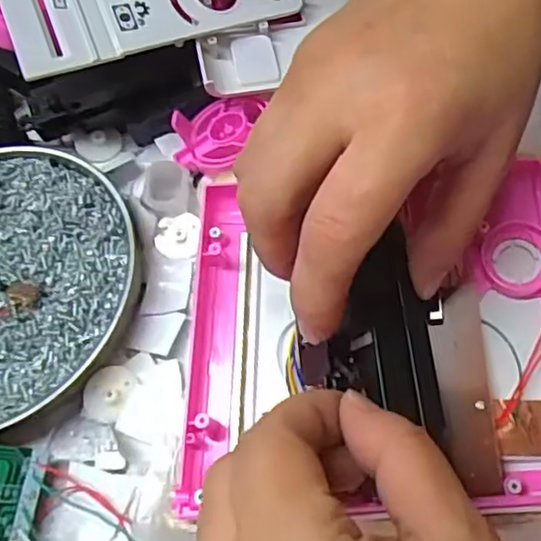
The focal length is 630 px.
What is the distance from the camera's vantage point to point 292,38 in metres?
0.327

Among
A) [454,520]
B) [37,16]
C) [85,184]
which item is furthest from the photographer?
[85,184]

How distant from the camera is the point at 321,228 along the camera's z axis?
0.573 ft

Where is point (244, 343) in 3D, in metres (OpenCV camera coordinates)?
(-0.009, 0.029, 0.268)

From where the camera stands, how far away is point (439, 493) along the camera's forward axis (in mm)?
166

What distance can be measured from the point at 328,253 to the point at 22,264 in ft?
0.649

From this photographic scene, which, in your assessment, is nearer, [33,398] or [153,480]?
[153,480]

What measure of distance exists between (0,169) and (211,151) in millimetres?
104

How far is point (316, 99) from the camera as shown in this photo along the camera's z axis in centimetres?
18.6

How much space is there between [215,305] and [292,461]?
118mm

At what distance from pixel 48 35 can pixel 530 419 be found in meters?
0.262

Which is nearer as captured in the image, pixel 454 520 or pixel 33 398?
pixel 454 520

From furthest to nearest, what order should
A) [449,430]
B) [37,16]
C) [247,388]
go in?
[37,16]
[247,388]
[449,430]

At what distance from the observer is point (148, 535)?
251 mm

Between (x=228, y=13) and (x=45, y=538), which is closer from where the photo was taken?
(x=45, y=538)

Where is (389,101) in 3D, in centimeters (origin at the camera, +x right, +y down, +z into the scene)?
(3.3, -4.7, 17.0)

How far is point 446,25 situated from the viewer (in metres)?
0.178

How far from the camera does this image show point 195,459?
0.250 meters

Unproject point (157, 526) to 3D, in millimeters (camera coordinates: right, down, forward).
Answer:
(-39, 92, 251)

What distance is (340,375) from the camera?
0.718 feet

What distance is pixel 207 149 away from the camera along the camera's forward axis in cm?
32.0

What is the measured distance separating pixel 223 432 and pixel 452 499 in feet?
0.360

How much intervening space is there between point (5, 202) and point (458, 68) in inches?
9.57
